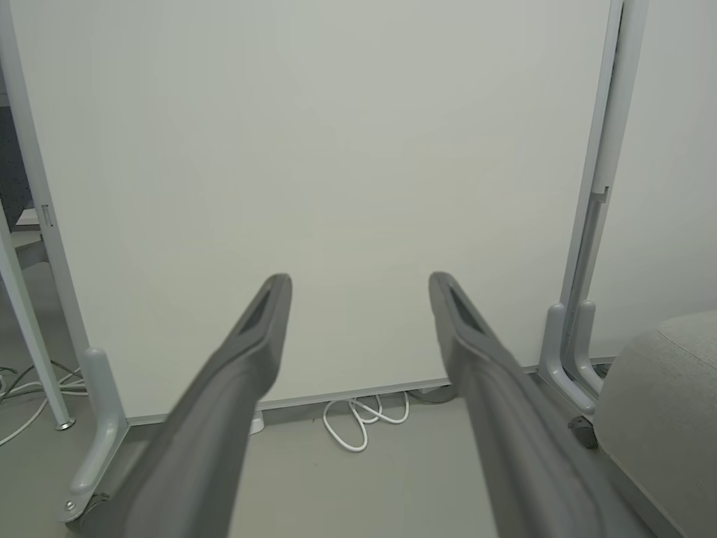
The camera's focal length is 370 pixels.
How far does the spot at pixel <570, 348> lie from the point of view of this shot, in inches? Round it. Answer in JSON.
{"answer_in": 34}
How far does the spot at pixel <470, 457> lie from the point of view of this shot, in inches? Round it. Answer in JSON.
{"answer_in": 29}
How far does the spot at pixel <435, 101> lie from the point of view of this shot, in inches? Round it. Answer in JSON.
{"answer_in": 24}
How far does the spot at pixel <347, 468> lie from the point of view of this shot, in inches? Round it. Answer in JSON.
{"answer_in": 28}
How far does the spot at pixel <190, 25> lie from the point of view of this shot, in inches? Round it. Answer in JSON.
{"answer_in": 21}
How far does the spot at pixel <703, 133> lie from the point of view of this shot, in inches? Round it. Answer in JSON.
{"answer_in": 28}
